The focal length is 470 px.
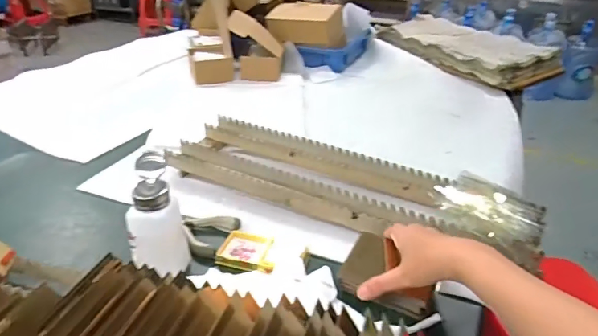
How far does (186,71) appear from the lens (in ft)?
3.792

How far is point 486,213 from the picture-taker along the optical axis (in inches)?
23.93

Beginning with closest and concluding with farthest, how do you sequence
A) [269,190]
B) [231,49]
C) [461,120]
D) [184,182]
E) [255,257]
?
[255,257]
[269,190]
[184,182]
[461,120]
[231,49]

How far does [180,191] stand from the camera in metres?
0.737

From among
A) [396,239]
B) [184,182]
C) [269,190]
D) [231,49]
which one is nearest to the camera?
[396,239]

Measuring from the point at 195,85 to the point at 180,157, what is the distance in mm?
414

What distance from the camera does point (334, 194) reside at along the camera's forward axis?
66.4 cm

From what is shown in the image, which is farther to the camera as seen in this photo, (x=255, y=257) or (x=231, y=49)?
(x=231, y=49)

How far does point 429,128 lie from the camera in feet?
3.123

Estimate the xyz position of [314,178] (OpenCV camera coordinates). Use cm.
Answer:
(2.3, 1.6, 69.0)

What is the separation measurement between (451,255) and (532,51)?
33.99 inches

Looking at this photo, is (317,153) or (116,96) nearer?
(317,153)

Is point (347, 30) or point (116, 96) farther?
point (347, 30)

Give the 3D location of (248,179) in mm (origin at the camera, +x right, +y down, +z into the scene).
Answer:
(-75, 17, 698)

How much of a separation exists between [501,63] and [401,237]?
72.9cm

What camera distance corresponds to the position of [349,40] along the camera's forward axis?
125.6 centimetres

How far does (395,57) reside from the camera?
1.206m

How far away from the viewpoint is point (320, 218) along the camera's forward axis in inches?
25.63

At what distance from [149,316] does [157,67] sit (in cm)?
92.0

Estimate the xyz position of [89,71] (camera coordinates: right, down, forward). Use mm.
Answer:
(-539, -249, 1197)

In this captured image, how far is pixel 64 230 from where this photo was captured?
710mm

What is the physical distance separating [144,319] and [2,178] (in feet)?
1.804

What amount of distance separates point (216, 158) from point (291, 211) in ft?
0.518
